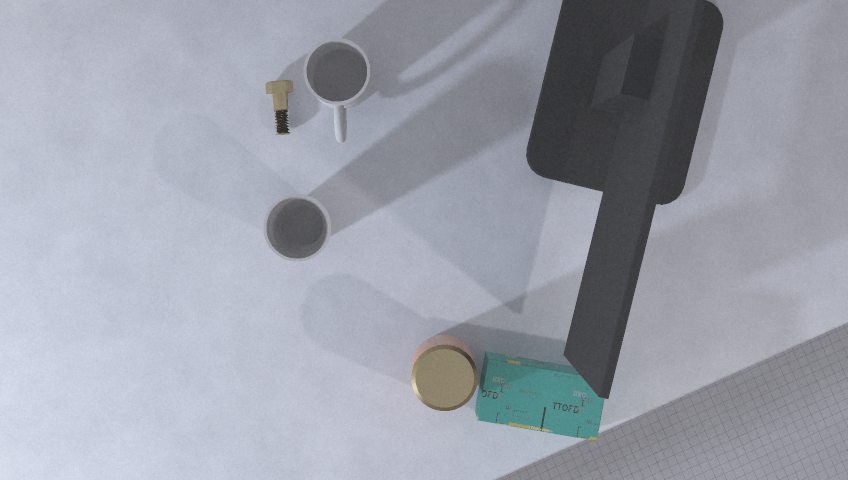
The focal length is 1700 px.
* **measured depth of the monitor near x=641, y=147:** 1.49 metres
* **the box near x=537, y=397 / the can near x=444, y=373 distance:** 0.11 metres
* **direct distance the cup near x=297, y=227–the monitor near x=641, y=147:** 0.45 metres
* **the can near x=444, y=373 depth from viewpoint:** 1.68 metres
